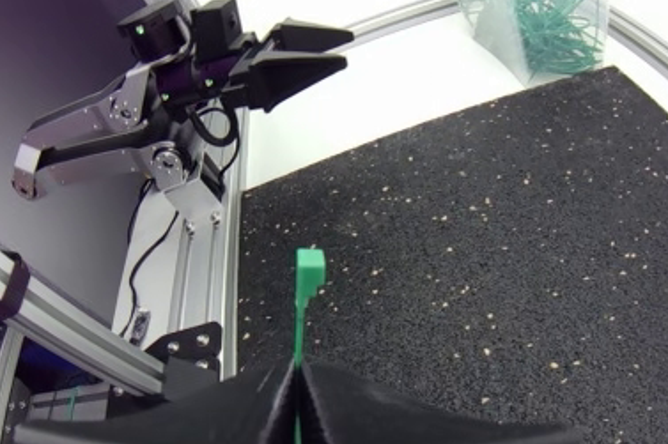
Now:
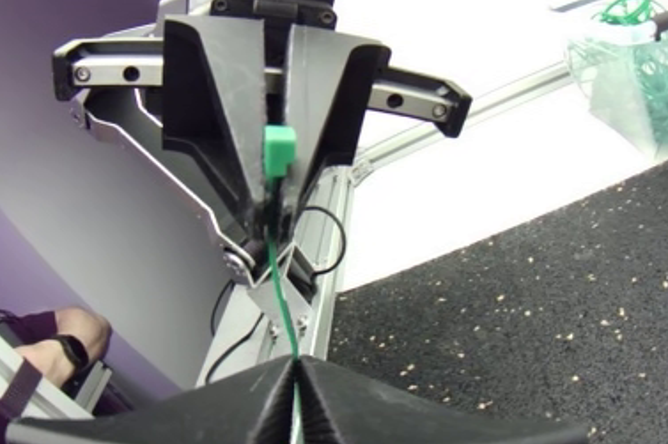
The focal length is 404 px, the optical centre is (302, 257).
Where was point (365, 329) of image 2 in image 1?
[271, 219]
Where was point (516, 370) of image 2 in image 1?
[400, 244]
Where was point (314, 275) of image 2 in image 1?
[220, 174]
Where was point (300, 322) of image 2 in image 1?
[213, 218]
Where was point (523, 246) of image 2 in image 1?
[404, 148]
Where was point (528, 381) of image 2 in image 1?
[411, 252]
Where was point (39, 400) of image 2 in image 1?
[30, 296]
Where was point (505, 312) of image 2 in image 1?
[389, 200]
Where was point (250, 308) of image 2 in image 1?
[166, 208]
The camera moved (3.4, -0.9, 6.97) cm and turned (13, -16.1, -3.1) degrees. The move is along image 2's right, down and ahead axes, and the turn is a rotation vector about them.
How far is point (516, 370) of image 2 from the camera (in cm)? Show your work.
Same point in image 1: (400, 244)
Lens distortion: too large to triangulate
Estimated depth: about 27.8 cm
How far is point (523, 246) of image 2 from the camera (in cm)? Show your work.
Same point in image 1: (404, 148)
Lens distortion: too large to triangulate
Estimated depth: about 36.8 cm
